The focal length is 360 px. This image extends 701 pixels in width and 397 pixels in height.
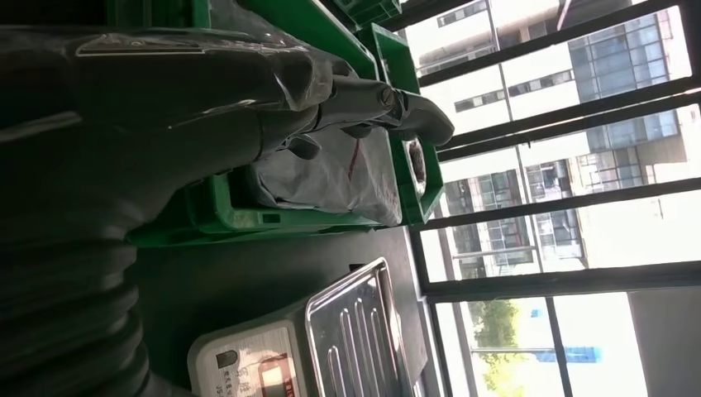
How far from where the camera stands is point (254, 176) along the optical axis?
28.5cm
